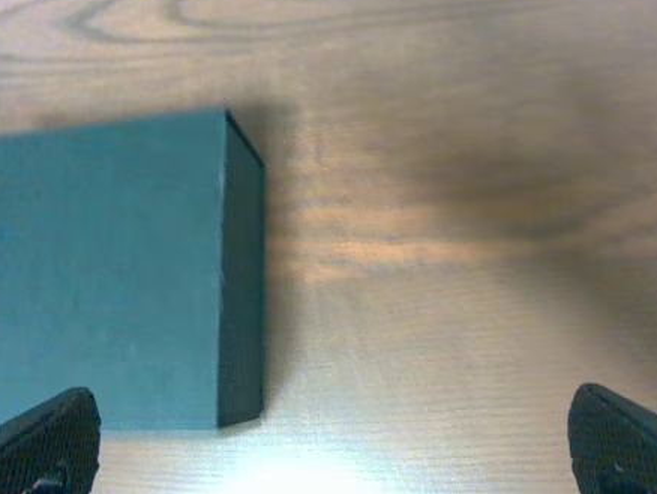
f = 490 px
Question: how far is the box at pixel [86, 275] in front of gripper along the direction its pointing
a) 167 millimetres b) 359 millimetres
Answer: a

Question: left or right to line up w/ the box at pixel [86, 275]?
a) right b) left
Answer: b

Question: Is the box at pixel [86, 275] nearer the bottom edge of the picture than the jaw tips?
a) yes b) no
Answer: b

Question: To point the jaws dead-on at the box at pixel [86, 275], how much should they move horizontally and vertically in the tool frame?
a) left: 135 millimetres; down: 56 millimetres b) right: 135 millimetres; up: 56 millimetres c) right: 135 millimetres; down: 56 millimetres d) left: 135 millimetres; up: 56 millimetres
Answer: a

